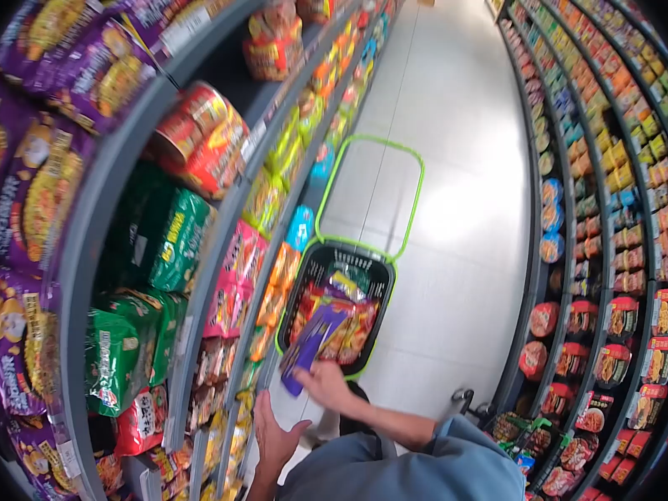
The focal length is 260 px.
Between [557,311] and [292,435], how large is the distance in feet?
4.764

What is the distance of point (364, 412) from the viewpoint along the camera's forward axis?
1.219 feet

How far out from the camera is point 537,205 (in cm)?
133.2

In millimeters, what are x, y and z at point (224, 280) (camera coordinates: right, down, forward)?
(-304, 85, 663)

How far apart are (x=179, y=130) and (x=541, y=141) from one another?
6.968ft

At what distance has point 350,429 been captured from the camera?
708 mm

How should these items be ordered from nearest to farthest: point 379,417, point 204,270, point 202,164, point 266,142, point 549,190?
point 379,417
point 202,164
point 204,270
point 266,142
point 549,190

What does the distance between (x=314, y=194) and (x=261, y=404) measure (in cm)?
104.6

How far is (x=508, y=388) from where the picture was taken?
1.132 m

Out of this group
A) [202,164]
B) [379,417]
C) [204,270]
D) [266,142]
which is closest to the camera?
[379,417]

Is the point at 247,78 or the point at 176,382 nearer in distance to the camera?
the point at 176,382

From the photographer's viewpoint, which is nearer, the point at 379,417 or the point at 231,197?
the point at 379,417

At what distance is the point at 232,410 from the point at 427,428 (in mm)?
906

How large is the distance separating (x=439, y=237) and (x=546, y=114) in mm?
1447

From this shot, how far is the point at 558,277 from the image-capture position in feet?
3.871

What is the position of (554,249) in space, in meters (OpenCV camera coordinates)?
(1.348, 0.002, 1.125)

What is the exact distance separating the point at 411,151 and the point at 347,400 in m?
0.981

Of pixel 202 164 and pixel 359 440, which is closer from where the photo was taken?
pixel 202 164

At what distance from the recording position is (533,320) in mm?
1163

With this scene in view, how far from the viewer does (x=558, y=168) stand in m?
1.161

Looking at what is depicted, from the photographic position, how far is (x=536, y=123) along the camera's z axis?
1368 mm

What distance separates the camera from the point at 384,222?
1457 mm

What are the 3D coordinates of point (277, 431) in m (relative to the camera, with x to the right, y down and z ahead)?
(-0.108, 0.352, 0.398)
